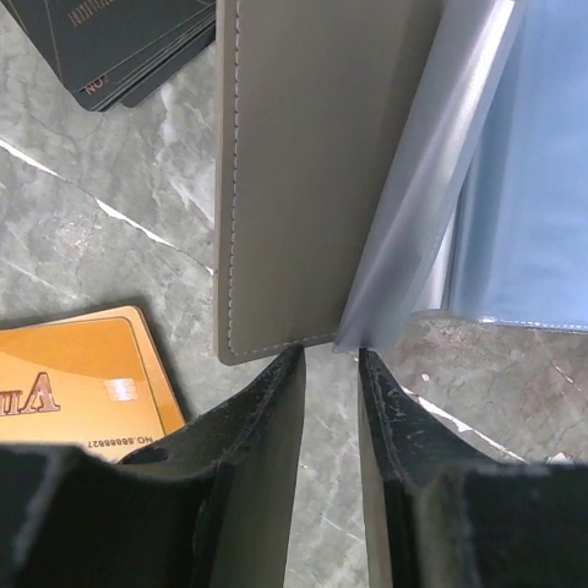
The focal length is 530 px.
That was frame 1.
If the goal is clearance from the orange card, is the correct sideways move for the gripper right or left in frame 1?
right
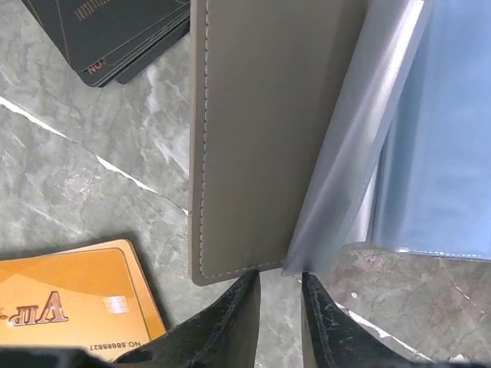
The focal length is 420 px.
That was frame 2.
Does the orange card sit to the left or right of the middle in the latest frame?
left
